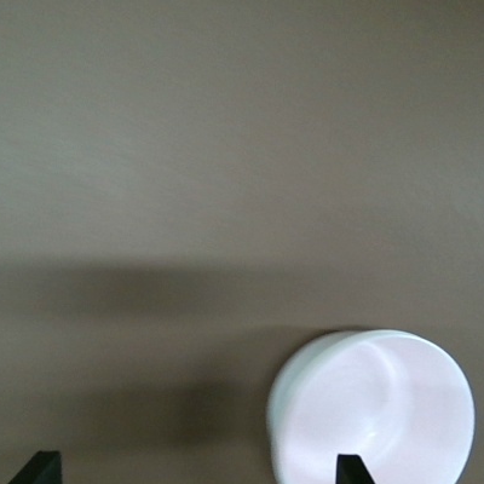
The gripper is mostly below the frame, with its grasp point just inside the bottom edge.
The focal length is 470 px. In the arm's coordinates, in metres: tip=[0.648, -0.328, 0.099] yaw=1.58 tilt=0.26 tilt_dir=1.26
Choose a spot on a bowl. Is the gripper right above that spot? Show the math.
Bowl: pixel (372, 431)
Spot straight below the gripper: (163, 361)
Gap right in the image ≈ 0.133 m
Gap up in the image ≈ -0.060 m
Image right, in the arm's axes = (cos(yaw), sin(yaw)) = (cos(1.58), sin(1.58)) = (-0.009, 1.000)
Image up, in the arm's axes = (-sin(yaw), cos(yaw)) = (-1.000, -0.009)
Move = gap right × image right + gap up × image up = 0.133 × (-0.009, 1.000) + (-0.060) × (-1.000, -0.009) = (0.059, 0.134) m
Goal = tip + move = (0.648, -0.328) + (0.059, 0.134) = (0.707, -0.194) m
Distance to move = √(0.059² + 0.134²) = 0.146 m
Lined up (within 0.02 m)? 0.146 ≥ 0.02, so no
